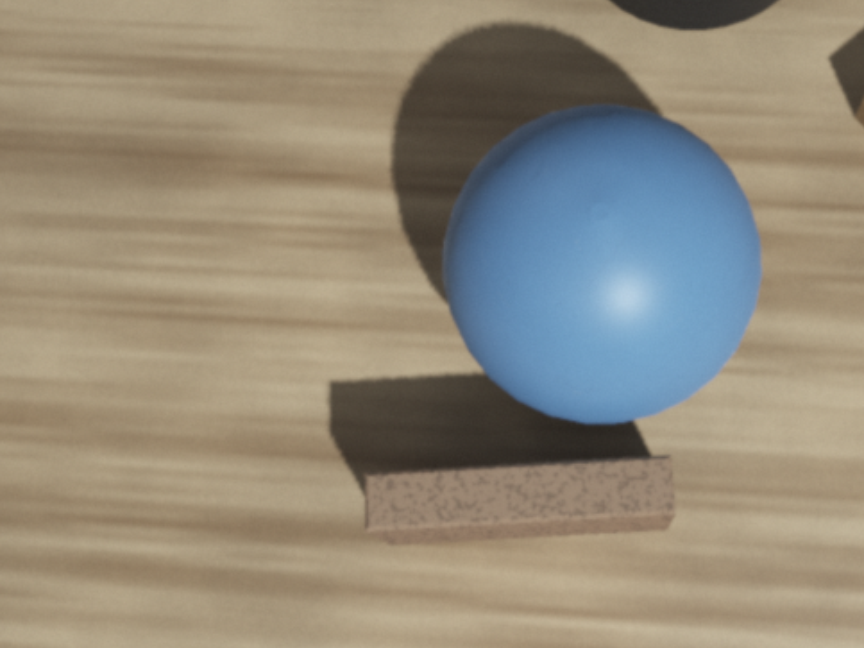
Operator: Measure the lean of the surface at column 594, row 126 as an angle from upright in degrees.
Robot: 52°.
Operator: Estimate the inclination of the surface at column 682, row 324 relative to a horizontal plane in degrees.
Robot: 50°.
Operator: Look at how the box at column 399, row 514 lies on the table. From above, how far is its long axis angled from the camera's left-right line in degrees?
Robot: 2°.
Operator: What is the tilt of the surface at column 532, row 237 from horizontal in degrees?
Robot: 23°.
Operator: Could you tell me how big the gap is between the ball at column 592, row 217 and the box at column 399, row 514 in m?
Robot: 0.008 m.
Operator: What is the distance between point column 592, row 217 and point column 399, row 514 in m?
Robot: 0.072 m.
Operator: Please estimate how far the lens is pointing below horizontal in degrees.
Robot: 74°.
